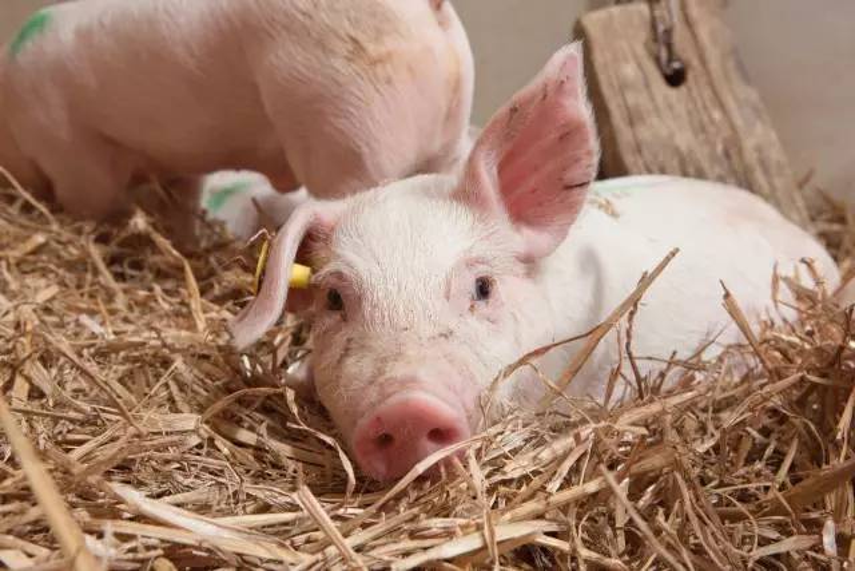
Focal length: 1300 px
Hey, how wide's the pig @ column 509, row 274 (metres)?
Answer:
Roughly 0.144 metres.
Checking: how far is the pig @ column 509, row 274 from my camera right now (metres)?
Answer:
It's about 0.714 metres away.
